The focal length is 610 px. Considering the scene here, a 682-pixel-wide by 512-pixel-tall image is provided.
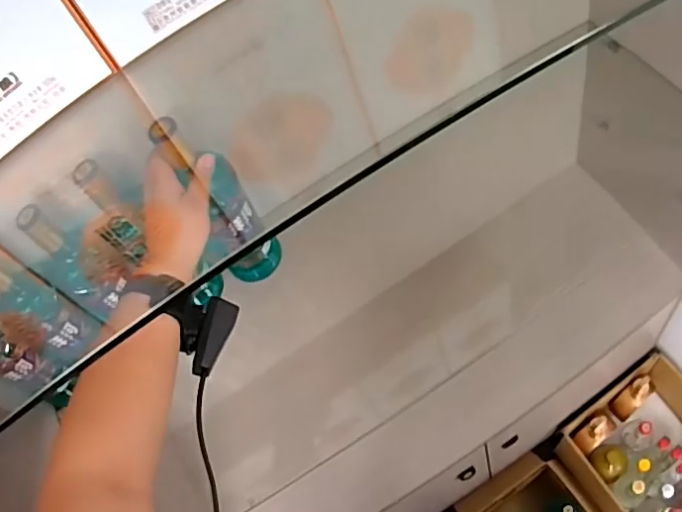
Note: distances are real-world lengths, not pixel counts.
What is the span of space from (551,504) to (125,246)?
1.22 metres

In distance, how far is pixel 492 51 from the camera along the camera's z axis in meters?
0.64

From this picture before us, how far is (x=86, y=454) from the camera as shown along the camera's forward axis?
1.243 feet

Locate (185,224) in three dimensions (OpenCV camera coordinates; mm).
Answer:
(-149, -31, 574)

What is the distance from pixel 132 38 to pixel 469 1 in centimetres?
33.4

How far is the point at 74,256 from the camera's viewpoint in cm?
61.0

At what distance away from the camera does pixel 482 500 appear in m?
1.35

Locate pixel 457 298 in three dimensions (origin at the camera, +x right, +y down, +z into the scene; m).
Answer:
(0.223, 0.081, 1.157)

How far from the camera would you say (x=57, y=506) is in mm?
339

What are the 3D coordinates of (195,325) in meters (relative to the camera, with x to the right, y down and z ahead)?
(-0.130, 0.061, 0.533)

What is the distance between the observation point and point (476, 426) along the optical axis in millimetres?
1034

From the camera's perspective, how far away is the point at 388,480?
1.02 meters

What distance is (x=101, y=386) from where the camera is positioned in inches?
16.63

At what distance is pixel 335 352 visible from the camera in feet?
3.33
